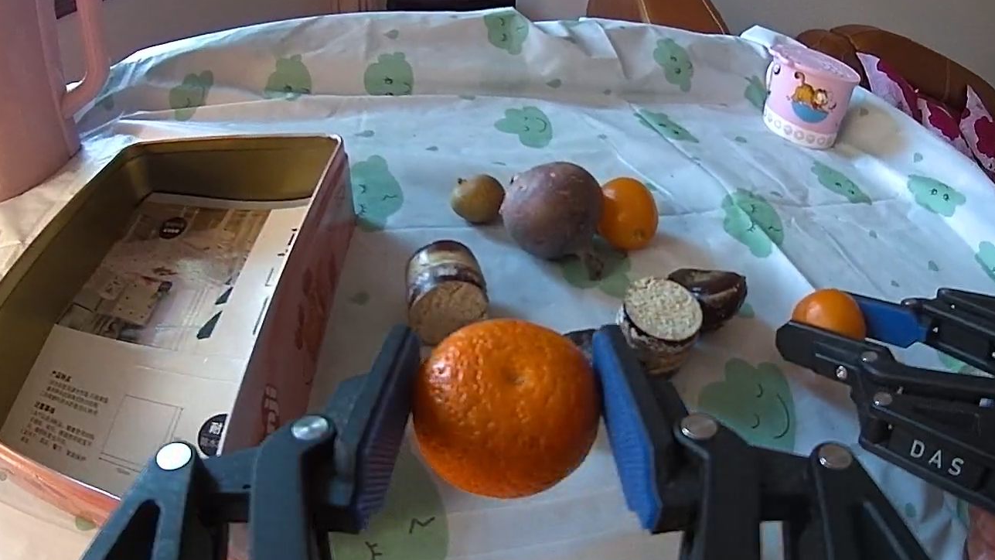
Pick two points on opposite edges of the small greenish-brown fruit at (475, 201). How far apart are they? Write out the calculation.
Real size ≈ 2.7 cm
Edge pixels: (469, 223), (484, 173)
Size in pixels = sqrt((484 - 469)^2 + (223 - 173)^2) = 52 px
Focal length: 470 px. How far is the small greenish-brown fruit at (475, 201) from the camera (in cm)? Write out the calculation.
Depth = focal length * real size / size in pixels = 470 * 2.7 / 52 = 24.4 cm
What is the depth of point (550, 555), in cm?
11.5
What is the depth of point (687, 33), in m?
0.479
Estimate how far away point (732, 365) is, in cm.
17.9
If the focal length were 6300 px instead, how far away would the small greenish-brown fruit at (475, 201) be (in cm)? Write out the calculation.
Depth = focal length * real size / size in pixels = 6300 * 2.7 / 52 = 327.1 cm
